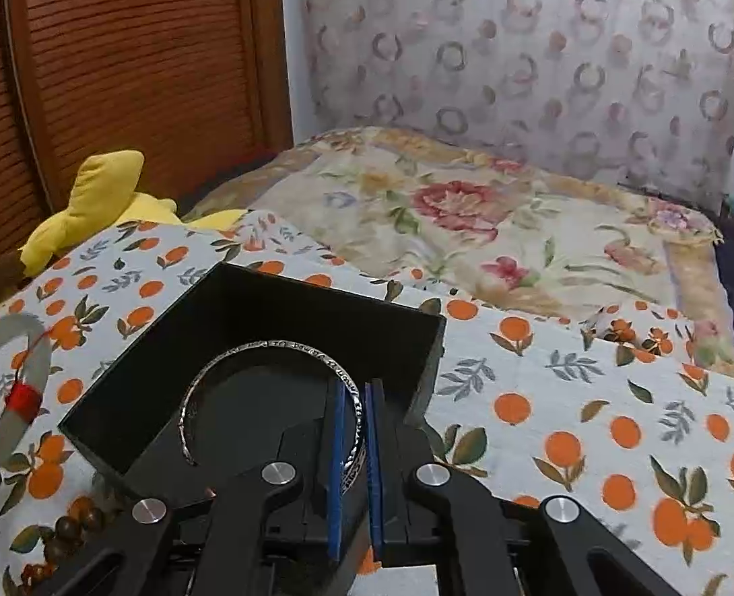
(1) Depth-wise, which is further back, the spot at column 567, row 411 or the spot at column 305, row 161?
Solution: the spot at column 305, row 161
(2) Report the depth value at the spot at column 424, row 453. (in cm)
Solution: around 9.1 centimetres
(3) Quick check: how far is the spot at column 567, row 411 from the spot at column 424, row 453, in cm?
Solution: around 15.3 centimetres
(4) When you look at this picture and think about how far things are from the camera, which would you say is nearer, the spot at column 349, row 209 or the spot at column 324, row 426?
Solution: the spot at column 324, row 426
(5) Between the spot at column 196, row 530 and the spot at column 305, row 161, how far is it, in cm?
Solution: around 114.3 centimetres
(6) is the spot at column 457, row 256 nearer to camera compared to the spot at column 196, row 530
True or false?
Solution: false
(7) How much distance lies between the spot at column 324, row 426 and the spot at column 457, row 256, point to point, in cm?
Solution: around 74.8 centimetres
